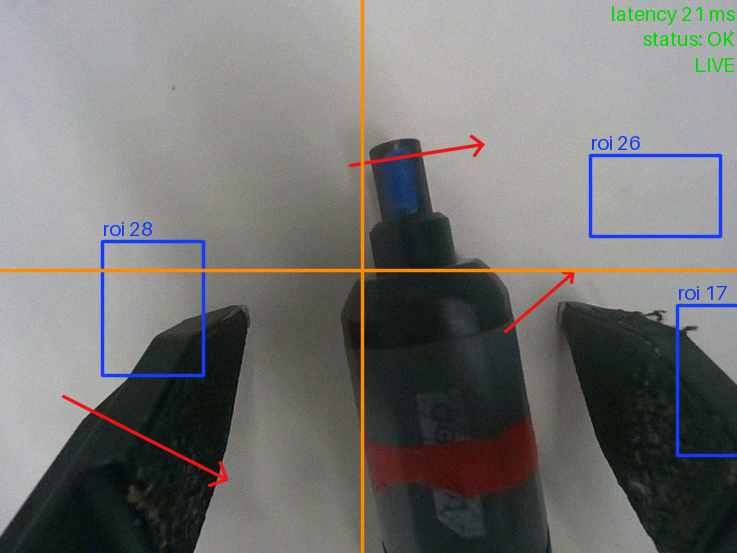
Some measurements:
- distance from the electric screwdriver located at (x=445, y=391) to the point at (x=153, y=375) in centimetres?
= 4.6
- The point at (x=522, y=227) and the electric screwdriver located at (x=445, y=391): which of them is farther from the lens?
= point at (x=522, y=227)
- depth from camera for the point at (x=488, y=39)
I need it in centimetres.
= 9.6
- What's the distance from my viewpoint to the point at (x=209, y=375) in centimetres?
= 7.7
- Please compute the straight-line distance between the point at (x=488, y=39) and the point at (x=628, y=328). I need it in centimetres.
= 6.6
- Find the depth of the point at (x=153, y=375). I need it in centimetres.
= 6.6
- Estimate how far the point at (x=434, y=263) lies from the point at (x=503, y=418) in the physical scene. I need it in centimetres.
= 3.0
